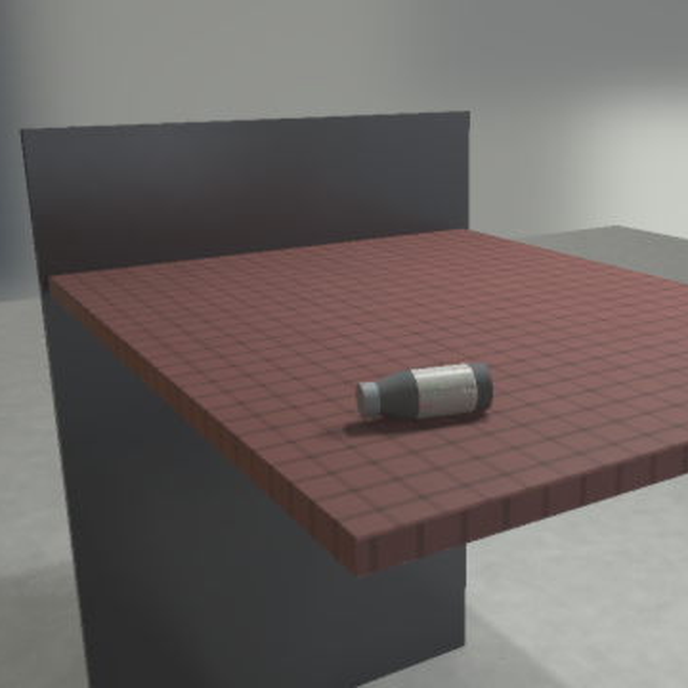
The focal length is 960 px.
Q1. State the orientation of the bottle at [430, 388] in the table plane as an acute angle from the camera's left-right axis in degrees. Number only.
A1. 15

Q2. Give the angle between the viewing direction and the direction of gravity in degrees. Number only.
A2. 74

